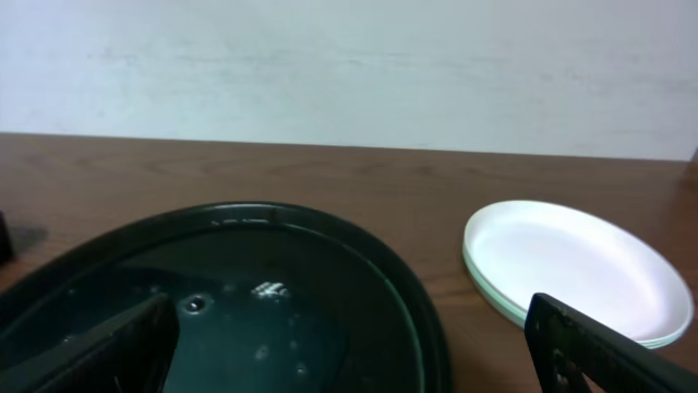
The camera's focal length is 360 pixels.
remaining stroke from fingertips to the white plate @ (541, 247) = 249 millimeters
left or right from the jaws to the white plate = right
